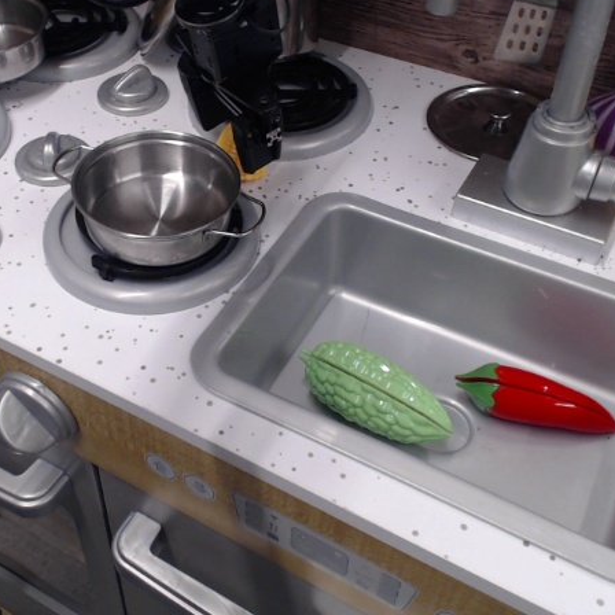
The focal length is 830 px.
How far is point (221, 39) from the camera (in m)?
0.469
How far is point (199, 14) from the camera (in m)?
0.459
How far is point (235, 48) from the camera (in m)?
0.479
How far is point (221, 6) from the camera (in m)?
0.452
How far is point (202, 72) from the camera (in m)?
0.501
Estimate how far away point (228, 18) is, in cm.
45.4
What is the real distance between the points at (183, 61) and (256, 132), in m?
0.077
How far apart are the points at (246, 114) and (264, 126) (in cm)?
1.5
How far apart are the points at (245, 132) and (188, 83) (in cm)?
6.7
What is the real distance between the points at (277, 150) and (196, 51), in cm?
8.0
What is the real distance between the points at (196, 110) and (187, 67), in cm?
3.3
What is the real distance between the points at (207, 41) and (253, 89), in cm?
3.9
